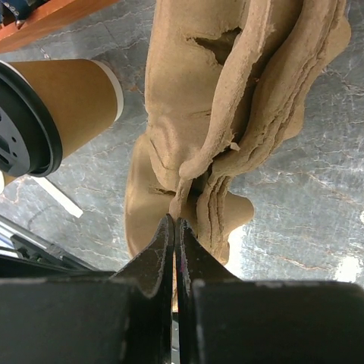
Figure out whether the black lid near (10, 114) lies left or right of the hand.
Left.

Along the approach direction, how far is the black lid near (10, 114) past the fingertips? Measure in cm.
Approx. 7.5 cm.

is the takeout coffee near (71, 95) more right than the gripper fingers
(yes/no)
No.

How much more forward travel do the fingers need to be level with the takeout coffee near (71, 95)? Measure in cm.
Approx. 11.0 cm.

